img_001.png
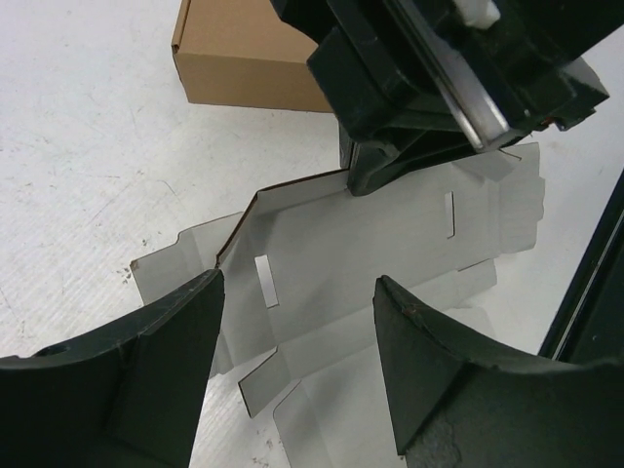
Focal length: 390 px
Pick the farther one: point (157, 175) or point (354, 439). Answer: Point (157, 175)
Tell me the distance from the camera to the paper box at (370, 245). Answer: 21.7 centimetres
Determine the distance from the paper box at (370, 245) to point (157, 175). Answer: 17.8 centimetres
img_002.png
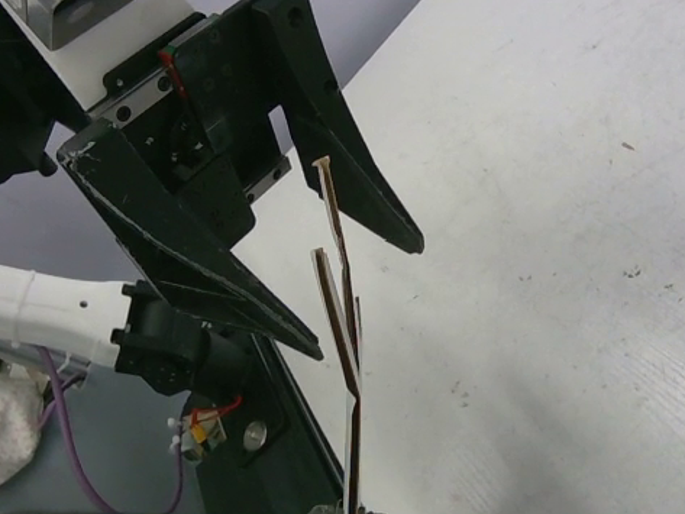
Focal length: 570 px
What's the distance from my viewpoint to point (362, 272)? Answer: 53.7 centimetres
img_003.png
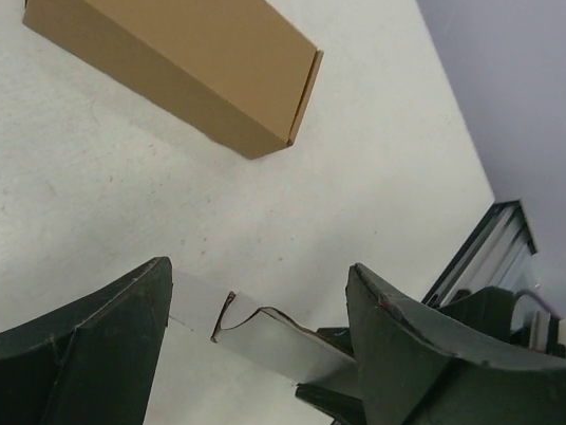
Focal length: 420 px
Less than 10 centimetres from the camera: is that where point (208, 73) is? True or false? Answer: False
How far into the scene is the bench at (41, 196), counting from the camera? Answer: 24.0 centimetres
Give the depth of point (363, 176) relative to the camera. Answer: 42.4 centimetres
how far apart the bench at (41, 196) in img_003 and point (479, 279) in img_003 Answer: 51.6 centimetres
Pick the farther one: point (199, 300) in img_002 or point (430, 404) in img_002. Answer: Point (430, 404) in img_002
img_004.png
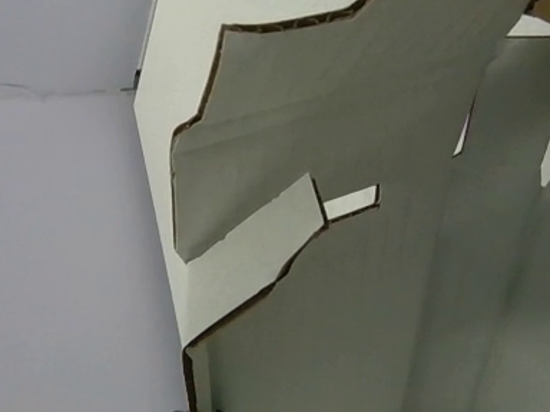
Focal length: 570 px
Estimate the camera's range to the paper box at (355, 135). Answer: 13.4 centimetres
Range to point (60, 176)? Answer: 69.9 centimetres
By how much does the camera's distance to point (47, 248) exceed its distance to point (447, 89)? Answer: 53.8 centimetres
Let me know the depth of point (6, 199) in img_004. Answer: 67.0 centimetres
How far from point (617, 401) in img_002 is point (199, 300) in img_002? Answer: 26.7 centimetres
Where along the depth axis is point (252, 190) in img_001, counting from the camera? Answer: 29.5 centimetres
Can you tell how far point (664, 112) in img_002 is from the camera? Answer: 41.2 centimetres
